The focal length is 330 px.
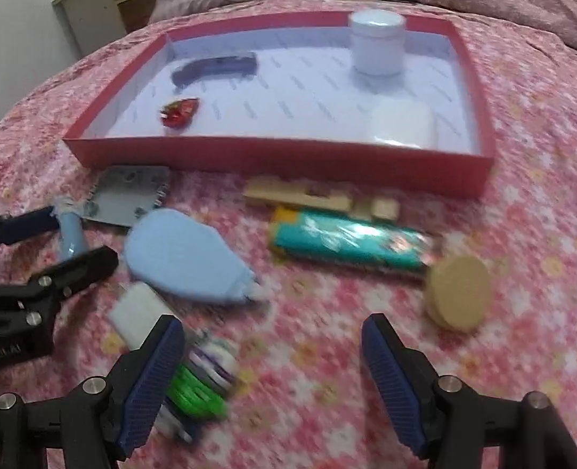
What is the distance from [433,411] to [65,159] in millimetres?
312

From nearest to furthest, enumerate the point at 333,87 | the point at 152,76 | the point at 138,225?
the point at 138,225 < the point at 333,87 < the point at 152,76

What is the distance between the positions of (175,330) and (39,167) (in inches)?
10.28

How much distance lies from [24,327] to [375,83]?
255 millimetres

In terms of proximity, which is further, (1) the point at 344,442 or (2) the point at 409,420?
(1) the point at 344,442

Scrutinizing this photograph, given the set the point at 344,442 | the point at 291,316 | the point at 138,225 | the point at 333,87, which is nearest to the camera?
the point at 344,442

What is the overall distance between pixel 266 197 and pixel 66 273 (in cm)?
11.0

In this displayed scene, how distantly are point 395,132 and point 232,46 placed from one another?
21.3cm

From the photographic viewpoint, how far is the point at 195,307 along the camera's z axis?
0.15 metres

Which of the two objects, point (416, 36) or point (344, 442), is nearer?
point (344, 442)

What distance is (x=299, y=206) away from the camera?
157 mm

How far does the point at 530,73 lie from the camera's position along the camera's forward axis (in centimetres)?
18.9

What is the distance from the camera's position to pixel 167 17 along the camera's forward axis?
755 mm

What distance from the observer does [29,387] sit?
5.18 inches

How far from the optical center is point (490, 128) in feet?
0.45

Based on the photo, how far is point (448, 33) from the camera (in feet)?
0.69

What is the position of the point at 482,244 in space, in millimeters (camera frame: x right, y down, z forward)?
(94, 5, 139)

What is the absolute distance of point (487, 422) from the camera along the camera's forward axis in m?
0.06

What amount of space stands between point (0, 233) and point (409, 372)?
9.41 inches

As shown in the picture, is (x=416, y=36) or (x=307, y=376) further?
(x=416, y=36)

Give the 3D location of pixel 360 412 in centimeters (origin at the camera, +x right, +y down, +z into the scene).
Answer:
(2.9, 6.9, 11.3)

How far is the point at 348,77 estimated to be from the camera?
223 mm

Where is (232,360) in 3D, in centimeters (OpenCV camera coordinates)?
(-2.2, 5.0, 12.3)
